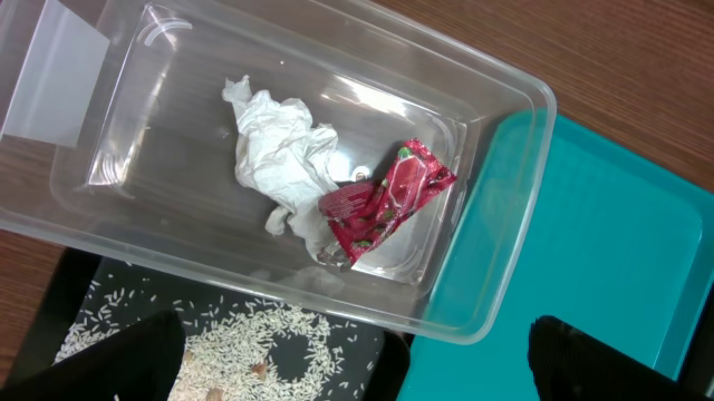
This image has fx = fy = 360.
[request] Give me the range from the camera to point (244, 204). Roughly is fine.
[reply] Roughly 30 centimetres.
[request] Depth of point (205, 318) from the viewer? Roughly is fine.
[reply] Roughly 30 centimetres.
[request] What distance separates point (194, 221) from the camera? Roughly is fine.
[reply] Roughly 30 centimetres.
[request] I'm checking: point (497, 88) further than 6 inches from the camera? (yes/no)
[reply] Yes.
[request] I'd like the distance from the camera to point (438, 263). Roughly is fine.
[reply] Roughly 34 centimetres.
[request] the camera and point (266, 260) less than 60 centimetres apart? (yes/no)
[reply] Yes.
